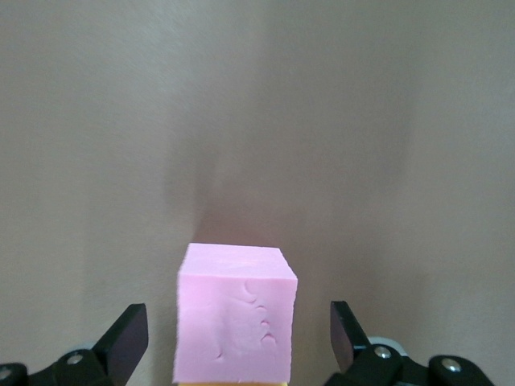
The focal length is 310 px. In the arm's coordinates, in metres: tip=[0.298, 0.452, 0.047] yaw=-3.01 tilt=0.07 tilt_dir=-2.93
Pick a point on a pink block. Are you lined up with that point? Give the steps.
Pink block: at (235, 322)
Spot straight below the gripper: (238, 307)
Offset right in the image ≈ -0.002 m
Offset up in the image ≈ -0.001 m
Image right, in the arm's axes = (cos(yaw), sin(yaw)) = (cos(-3.01), sin(-3.01)) = (-0.991, -0.131)
Image up, in the arm's axes = (-sin(yaw), cos(yaw)) = (0.131, -0.991)
Move = offset right * image right + offset up * image up = -0.002 * (-0.991, -0.131) + (-0.001) * (0.131, -0.991) = (0.002, 0.001) m
Goal = tip + move = (0.298, 0.452) + (0.002, 0.001) = (0.300, 0.453) m
Distance to move = sqrt(0.002^2 + 0.001^2) = 0.002 m
Lined up (within 0.02 m)? 0.002 < 0.02, so yes
